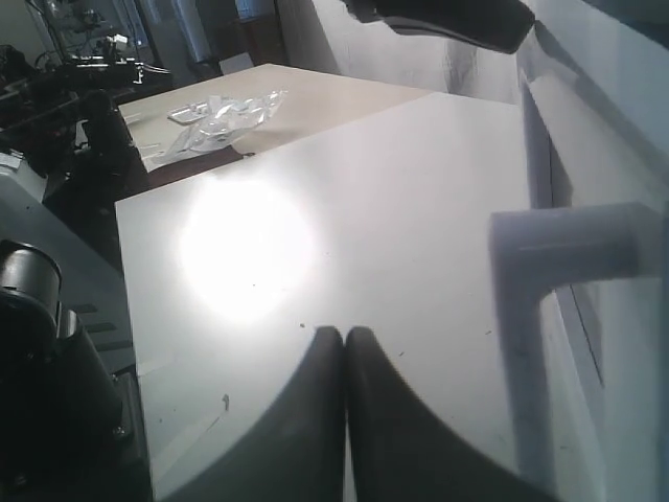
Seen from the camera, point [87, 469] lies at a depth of 37.6 cm.
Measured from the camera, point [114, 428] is 40.3 cm away.
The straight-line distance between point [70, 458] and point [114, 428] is 3.4 cm.
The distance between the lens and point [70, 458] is 38.3 cm.
